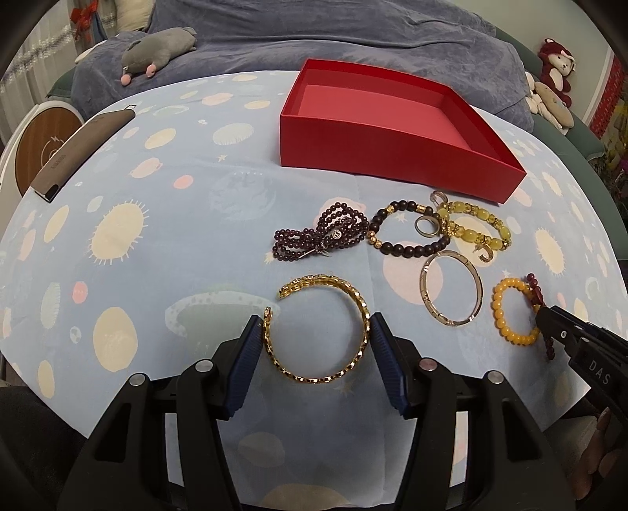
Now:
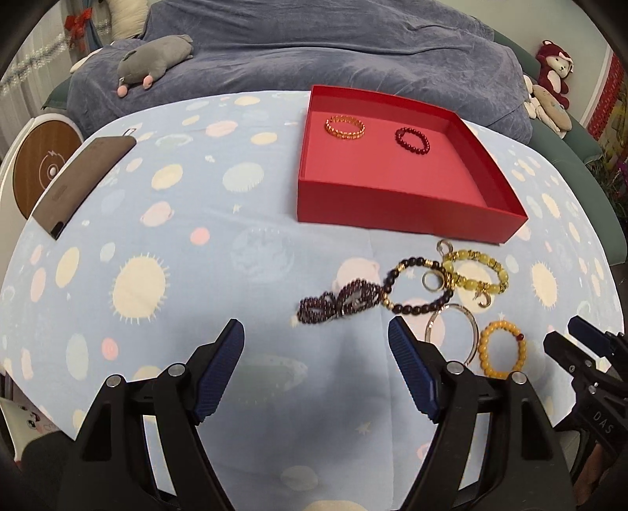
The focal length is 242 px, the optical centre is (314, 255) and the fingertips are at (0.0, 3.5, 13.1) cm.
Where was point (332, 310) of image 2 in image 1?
[311, 244]
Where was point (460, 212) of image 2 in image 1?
[453, 159]
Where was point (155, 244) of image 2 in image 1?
[139, 192]
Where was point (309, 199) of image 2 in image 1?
[292, 136]
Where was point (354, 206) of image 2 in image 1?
[339, 146]
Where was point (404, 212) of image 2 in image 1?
[391, 153]
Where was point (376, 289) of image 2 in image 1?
[360, 219]
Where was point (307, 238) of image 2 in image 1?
[290, 180]
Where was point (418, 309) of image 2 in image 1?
[411, 250]
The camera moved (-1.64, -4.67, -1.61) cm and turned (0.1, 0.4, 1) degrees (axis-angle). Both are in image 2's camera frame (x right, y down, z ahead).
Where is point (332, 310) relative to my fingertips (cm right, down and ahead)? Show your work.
Same point in image 1: (311, 244)
Lens distortion: small
Corrected for the turn = (311, 244) rotated by (-0.1, -0.4, -1) degrees = (309, 244)
Shift in y = 244 - 310 = -66 px
Pixels from centre = 244 - 255 = -11 px
Depth = (focal length * move down - pixels from centre * move ahead) / shift = (242 * (-4.67) - (-11) * (-1.61)) / (-66) = (-1130.14 - 17.71) / (-66) = -1147.85 / (-66) = 17.4 cm
Right of the camera = (x - centre x) * depth / focal length = (332 - 314) * 17.4 / 242 = 1.3 cm
Down from the camera = (y - centre y) * depth / focal length = (310 - 255) * 17.4 / 242 = 4.0 cm
From the fingertips = (right, down, depth) - fingertips = (1.3, 4.0, 17.4) - (0.0, 3.5, 13.1) = (1.3, 0.5, 4.3) cm
Between the fingers? no
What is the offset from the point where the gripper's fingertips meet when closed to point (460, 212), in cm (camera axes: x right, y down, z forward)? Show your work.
Same point in image 1: (453, 159)
Lens distortion: too large to triangulate
Depth by eye ≈ 18.6 cm
Right of the camera ≈ 13.1 cm
Down from the camera ≈ -3.9 cm
From the fingertips = (right, down, depth) - fingertips = (13.1, -3.9, 18.6) - (0.0, 3.5, 13.1) = (13.1, -7.4, 5.5) cm
Between the fingers? no
